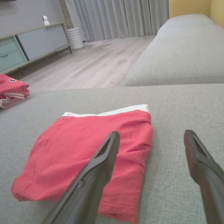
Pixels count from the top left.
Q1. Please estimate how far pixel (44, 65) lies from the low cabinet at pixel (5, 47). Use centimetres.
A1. 66

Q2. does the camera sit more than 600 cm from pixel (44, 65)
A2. nope

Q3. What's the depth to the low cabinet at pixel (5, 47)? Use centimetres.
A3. 217

